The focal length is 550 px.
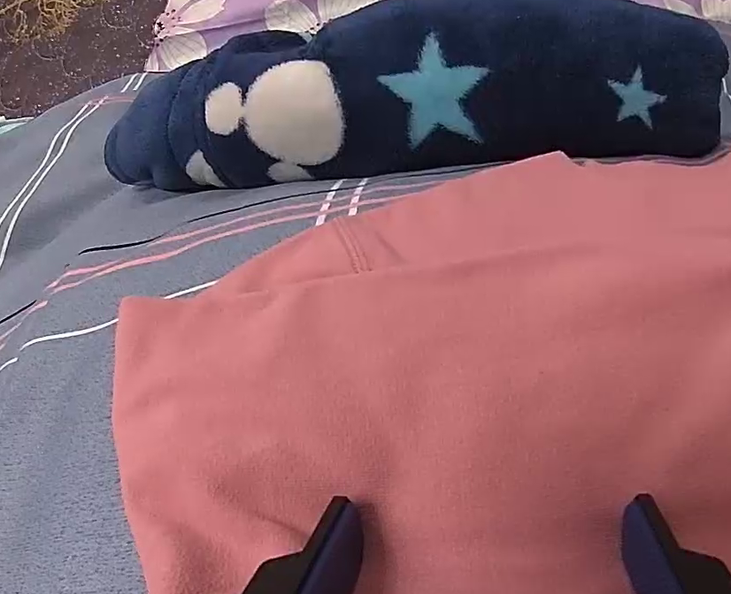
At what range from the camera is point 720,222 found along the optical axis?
161mm

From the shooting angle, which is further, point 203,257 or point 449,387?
point 203,257

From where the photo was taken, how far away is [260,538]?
4.43 inches

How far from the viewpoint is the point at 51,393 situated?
0.192m

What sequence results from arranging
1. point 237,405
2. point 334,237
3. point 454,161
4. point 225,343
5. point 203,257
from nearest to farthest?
point 237,405 → point 225,343 → point 334,237 → point 203,257 → point 454,161

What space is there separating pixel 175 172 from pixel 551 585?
12.84 inches

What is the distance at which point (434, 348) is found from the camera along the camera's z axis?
0.148 m

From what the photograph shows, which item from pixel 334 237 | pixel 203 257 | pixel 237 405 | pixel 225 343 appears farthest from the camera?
pixel 203 257

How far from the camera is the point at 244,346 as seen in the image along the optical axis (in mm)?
163

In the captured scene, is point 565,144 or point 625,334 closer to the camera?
point 625,334

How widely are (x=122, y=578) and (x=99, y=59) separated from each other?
92.8 cm

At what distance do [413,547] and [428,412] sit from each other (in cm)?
3.6

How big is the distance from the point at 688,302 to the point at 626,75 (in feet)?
0.437

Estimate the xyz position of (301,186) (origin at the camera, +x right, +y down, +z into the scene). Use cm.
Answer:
(-3.8, -6.2, 30.3)

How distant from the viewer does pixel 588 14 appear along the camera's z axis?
0.733 ft

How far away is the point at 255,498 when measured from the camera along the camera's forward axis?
0.120 meters

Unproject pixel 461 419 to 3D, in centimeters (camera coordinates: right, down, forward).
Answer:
(2.3, 3.0, 12.8)

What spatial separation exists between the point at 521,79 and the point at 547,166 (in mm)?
51

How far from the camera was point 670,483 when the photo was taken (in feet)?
0.325

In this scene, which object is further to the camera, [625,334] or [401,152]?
[401,152]

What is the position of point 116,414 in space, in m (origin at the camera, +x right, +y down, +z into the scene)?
(-0.074, 0.031, 0.144)

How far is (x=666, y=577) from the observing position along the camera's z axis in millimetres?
70

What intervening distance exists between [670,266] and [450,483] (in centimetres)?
9.9
